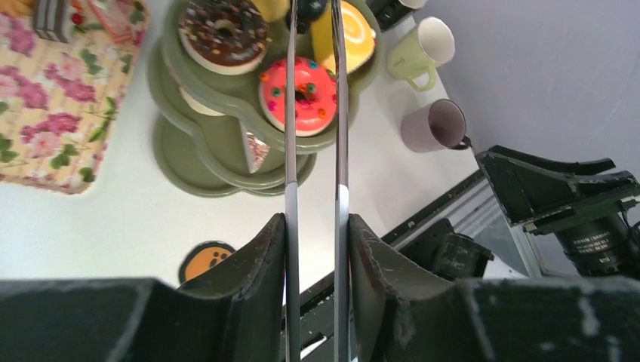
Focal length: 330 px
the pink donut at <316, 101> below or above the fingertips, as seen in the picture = above
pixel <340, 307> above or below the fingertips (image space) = below
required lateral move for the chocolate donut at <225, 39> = left
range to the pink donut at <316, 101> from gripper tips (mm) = 153
